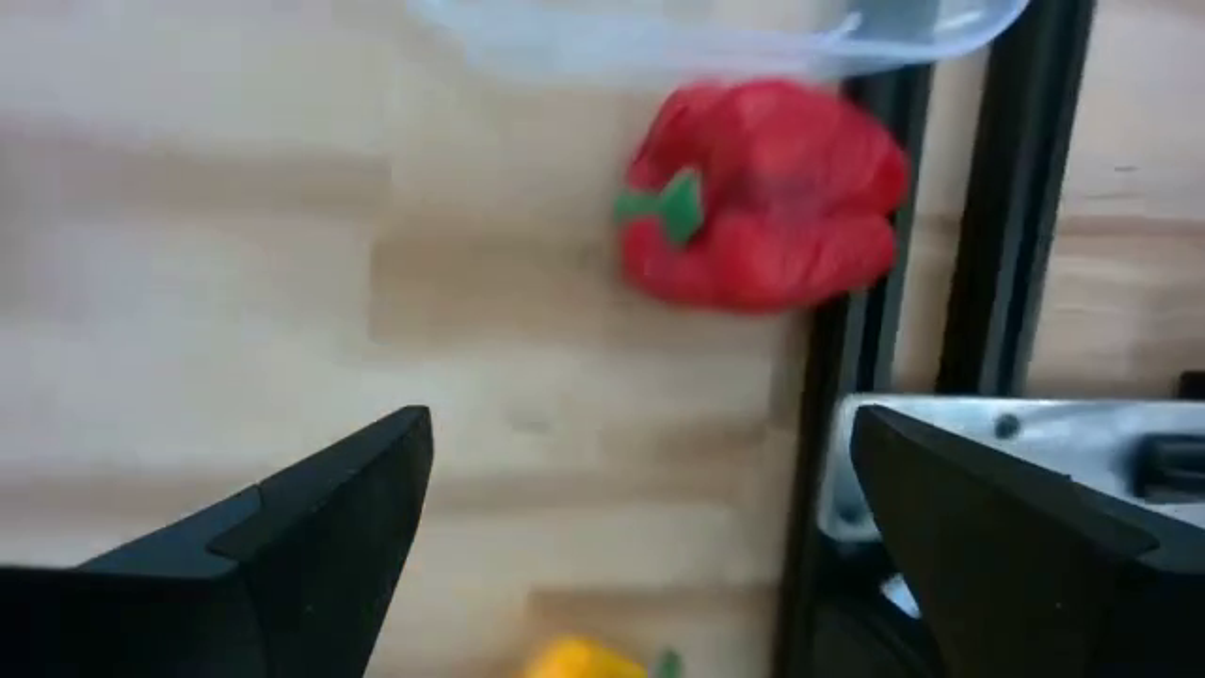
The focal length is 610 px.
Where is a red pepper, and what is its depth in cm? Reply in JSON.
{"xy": [763, 242], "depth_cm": 16.7}
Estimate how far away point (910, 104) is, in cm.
20.0
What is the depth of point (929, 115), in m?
0.214
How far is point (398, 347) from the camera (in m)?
0.205
